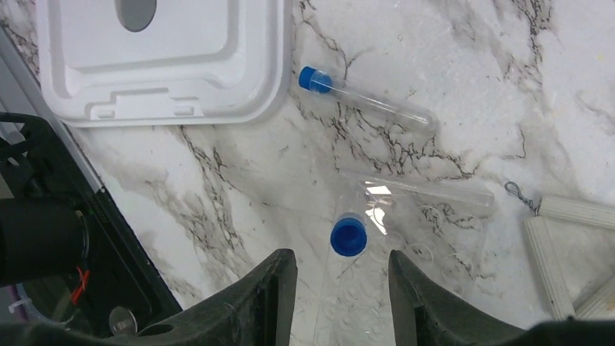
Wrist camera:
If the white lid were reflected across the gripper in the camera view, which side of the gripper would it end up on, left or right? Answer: right
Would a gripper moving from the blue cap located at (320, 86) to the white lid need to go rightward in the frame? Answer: no
